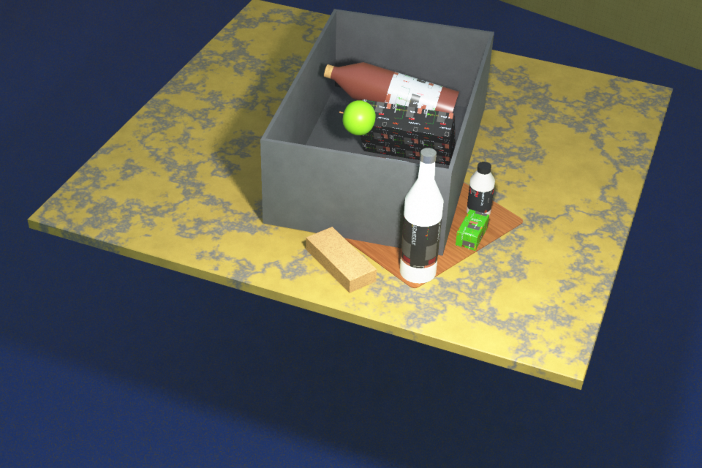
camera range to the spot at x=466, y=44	264 cm.
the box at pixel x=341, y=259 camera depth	223 cm.
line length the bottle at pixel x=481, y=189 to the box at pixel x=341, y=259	36 cm.
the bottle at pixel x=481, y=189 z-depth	235 cm.
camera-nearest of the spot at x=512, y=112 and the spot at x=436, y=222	The spot at x=436, y=222.
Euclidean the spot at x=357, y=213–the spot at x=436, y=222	21 cm.
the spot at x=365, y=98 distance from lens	249 cm.
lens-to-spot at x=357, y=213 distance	228 cm.
